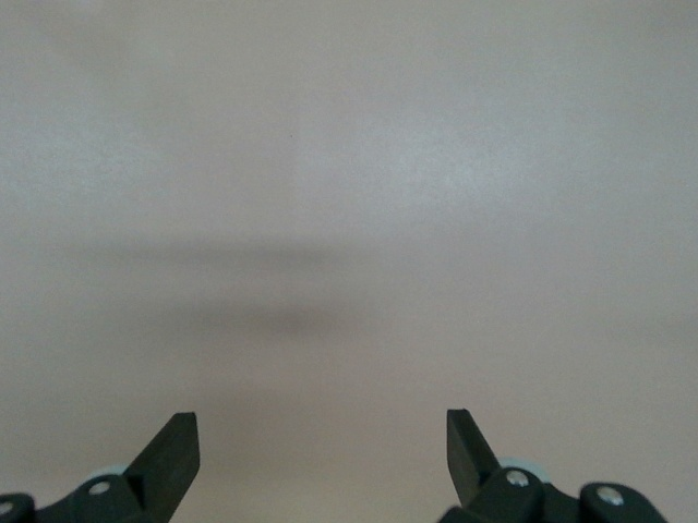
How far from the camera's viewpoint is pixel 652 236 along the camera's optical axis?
542 mm

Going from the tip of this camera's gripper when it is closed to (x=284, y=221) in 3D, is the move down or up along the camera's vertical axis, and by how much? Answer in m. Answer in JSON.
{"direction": "up", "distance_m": 0.115}

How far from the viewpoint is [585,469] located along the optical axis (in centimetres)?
59.2

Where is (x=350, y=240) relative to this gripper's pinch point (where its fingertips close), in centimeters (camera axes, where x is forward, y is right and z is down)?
(39.8, 0.9, -9.0)

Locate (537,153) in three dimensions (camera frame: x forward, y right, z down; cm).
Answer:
(53.4, 23.6, -14.0)

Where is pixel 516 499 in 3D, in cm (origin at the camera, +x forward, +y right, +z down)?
(9.7, 3.8, 5.5)

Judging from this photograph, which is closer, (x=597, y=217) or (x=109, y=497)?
(x=109, y=497)

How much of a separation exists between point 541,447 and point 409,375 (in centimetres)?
21.5

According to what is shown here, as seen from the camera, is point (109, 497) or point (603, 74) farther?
point (603, 74)

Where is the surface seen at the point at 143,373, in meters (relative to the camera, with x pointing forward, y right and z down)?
(0.599, -0.298, 0.157)

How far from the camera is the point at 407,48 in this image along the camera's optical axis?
0.523m

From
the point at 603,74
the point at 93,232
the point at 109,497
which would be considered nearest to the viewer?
the point at 109,497

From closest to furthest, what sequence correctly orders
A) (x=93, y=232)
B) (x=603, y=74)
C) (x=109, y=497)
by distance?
1. (x=109, y=497)
2. (x=603, y=74)
3. (x=93, y=232)

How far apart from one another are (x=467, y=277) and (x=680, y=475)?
41.5 cm

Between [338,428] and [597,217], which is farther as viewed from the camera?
[338,428]

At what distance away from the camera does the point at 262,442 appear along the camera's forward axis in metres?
0.608

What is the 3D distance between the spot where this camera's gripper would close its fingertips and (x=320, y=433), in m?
0.476

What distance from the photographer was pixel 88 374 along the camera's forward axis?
0.602 meters

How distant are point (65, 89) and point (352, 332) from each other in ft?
1.630

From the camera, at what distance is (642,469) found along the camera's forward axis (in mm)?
588

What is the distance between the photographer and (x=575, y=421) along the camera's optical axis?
1.912ft

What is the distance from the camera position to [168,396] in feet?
1.978

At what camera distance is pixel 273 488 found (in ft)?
2.028

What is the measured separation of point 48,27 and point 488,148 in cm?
58.4

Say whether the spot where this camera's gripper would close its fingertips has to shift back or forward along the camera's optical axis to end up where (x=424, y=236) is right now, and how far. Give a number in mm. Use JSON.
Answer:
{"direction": "forward", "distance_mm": 392}

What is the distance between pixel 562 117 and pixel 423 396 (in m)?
0.409

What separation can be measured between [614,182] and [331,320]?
41.0 cm
